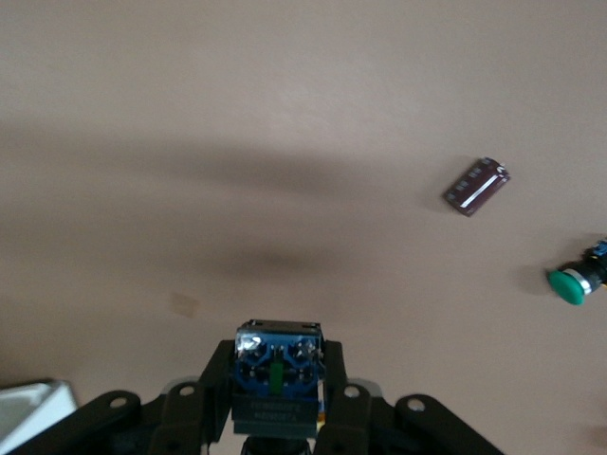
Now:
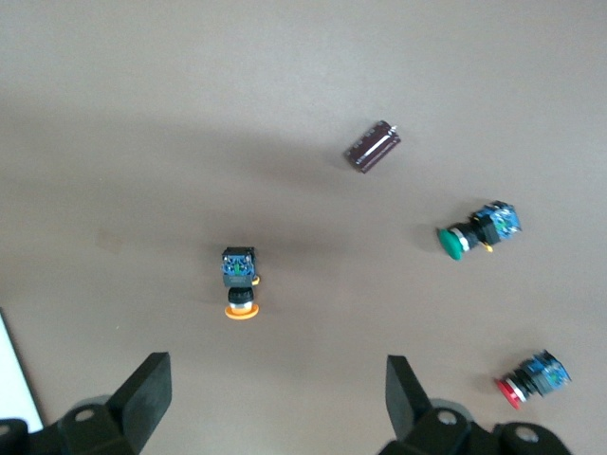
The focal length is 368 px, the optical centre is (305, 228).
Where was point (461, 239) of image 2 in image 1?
[581, 282]
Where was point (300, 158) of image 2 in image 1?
[392, 203]
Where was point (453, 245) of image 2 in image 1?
[573, 288]
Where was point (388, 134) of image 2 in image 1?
[497, 172]
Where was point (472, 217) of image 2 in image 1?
[588, 255]
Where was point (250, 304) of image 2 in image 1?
hidden
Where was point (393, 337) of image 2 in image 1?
[497, 391]
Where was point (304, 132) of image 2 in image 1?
[397, 175]
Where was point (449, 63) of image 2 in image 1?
[557, 90]
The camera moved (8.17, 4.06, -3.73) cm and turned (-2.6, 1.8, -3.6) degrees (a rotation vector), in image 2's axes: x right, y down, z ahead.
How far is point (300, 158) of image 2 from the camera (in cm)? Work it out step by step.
Same point in image 1: (392, 203)
Lens distortion: small
With the camera's turn undone = (392, 203) rotated by (2.6, -1.8, 3.6) degrees = (382, 192)
Disparity in x = 382 - 300 = 82 px
Pixels from centre = 382 - 305 = 77 px
Depth = (focal length * move right - pixels from centre * move ahead) / disparity = (368 * 8.17 - 77 * (-3.73)) / 82 = (3006.56 - (-287.21)) / 82 = 3293.77 / 82 = 40.2 cm
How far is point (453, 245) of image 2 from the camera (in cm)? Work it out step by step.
Same point in image 1: (573, 288)
Lens distortion: small
With the camera's turn undone = (573, 288) rotated by (2.6, -1.8, 3.6) degrees = (550, 286)
Disparity in x = 550 - 453 = 97 px
Pixels from centre = 550 - 305 = 245 px
Depth = (focal length * move right - pixels from centre * move ahead) / disparity = (368 * 8.17 - 245 * (-3.73)) / 97 = (3006.56 - (-913.85)) / 97 = 3920.41 / 97 = 40.4 cm
